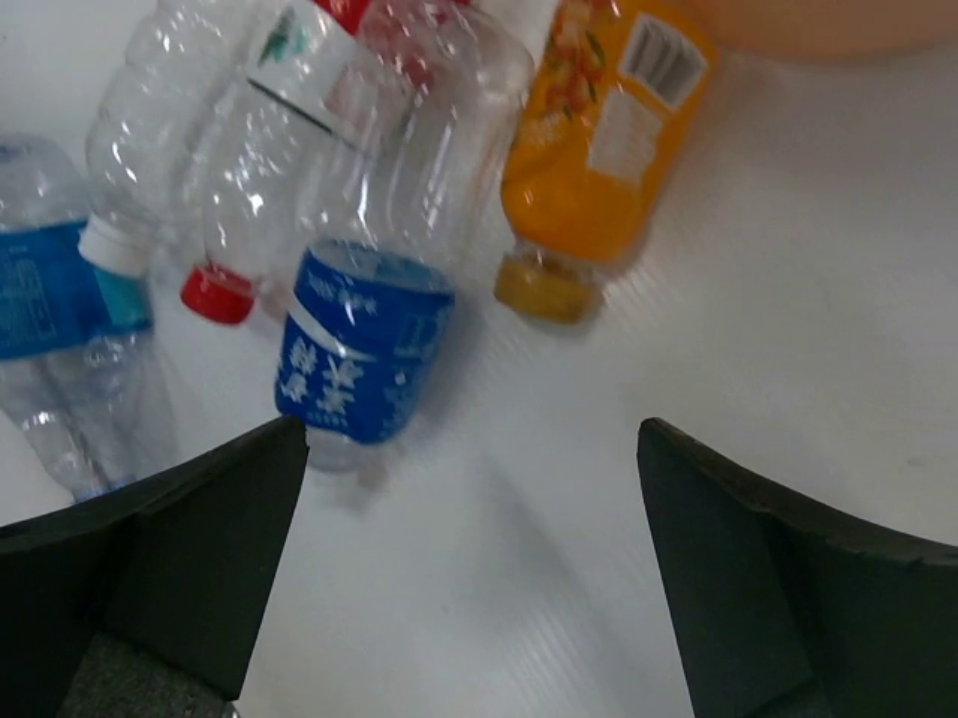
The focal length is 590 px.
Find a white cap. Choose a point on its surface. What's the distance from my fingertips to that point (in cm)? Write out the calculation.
Where the fingertips would meet: pixel (469, 430), depth ≈ 14.9 cm
White cap: pixel (121, 253), depth ≈ 28.5 cm
Ahead = object depth − fingertip depth = 28.5 − 14.9 = 13.6 cm
Right of the fingertips ≈ -17.6 cm
Down from the fingertips ≈ -6.9 cm
Total distance = √(ahead² + right² + down²) = √(13.6² + (-17.6)² + (-6.9)²) = 23.3 cm
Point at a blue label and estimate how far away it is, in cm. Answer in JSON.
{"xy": [370, 310], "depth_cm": 21.8}
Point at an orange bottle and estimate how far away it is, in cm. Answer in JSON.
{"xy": [623, 75], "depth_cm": 19.6}
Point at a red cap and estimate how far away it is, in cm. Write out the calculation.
Position in the image: (220, 295)
Opposite edges: (207, 317), (230, 273)
Span in pixels = √((230 − 207)² + (317 − 273)²) = 50 px
Real span ≈ 2.2 cm
Depth = focal length × real span ÷ span in pixels = 590 × 2.2 ÷ 50 = 26.0 cm
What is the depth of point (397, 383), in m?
0.232
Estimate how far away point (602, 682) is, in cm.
25.9
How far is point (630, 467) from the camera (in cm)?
25.6
